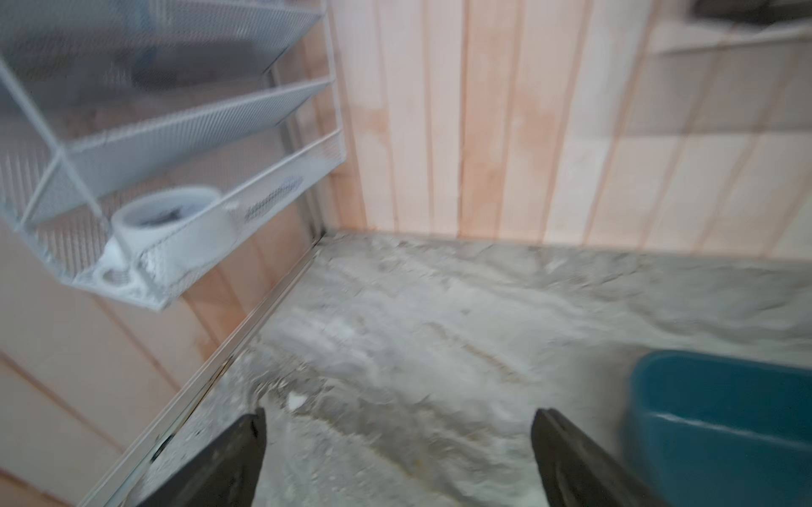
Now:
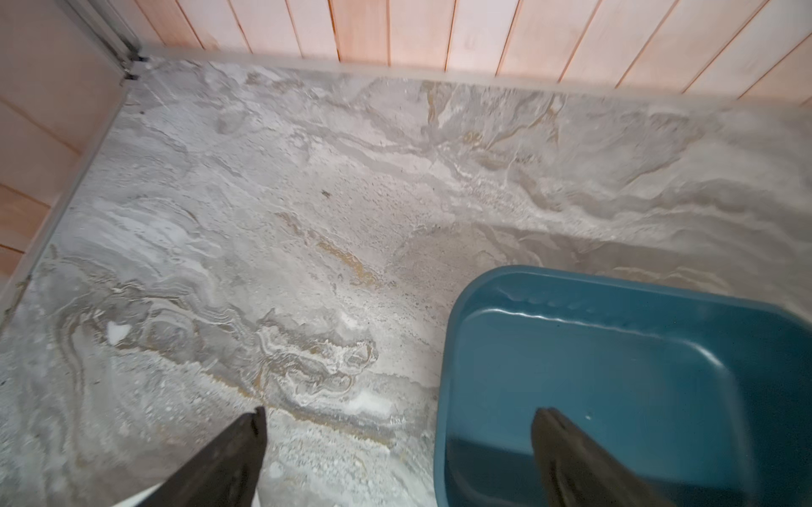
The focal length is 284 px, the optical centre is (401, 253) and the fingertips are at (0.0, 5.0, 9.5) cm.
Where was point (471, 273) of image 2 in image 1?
[618, 381]
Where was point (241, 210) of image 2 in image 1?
[397, 319]
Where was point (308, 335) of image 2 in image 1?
[464, 422]
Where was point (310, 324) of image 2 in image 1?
[465, 412]
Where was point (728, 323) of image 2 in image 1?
out of view
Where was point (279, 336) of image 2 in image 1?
[436, 420]
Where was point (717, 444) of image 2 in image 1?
out of view
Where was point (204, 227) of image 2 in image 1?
[369, 329]
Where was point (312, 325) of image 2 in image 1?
[467, 413]
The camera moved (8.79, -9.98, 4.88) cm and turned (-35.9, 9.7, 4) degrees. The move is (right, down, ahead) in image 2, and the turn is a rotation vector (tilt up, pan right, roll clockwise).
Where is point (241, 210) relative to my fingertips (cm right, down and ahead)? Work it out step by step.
Match in image 1: (397, 319)
Lens distortion: small
Without the rotation = (397, 319) rotated by (35.9, -9.7, -4) degrees = (343, 135)
Disparity in x = 343 - 241 = 102 px
Pixels from centre = 343 - 401 = -58 px
Depth = (focal length * move right - pixels from centre * move ahead) / disparity = (284 * 8.79 - (-58) * 4.88) / 102 = (2496.36 - (-283.04)) / 102 = 2779.4 / 102 = 27.2 cm
Right of the camera ~ -15.3 cm
Down from the camera ~ -3.8 cm
Offset = (right, down, depth) - fingertips = (-15.3, -3.8, 27.2) - (0.0, 5.0, 9.5) = (-15.3, -8.8, 17.7) cm
Is that point where the fingertips would close? no
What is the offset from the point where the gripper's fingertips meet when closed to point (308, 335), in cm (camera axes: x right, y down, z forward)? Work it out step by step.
Match in image 1: (464, 422)
Lens distortion: small
Without the rotation = (464, 422) rotated by (35.9, -9.7, -4) degrees = (413, 224)
Disparity in y = 224 - 335 = -111 px
Pixels from centre = 224 - 253 = -29 px
Depth = (focal length * move down - pixels from centre * move ahead) / disparity = (284 * (-9.98) - (-29) * 4.88) / (-111) = (-2834.32 - (-141.52)) / (-111) = -2692.8 / (-111) = 24.3 cm
Right of the camera ~ -7.9 cm
Down from the camera ~ 6.6 cm
Offset = (right, down, depth) - fingertips = (-7.9, 6.6, 24.3) - (0.0, 5.0, 9.5) = (-7.9, 1.6, 14.8) cm
Is that point where the fingertips would close? no
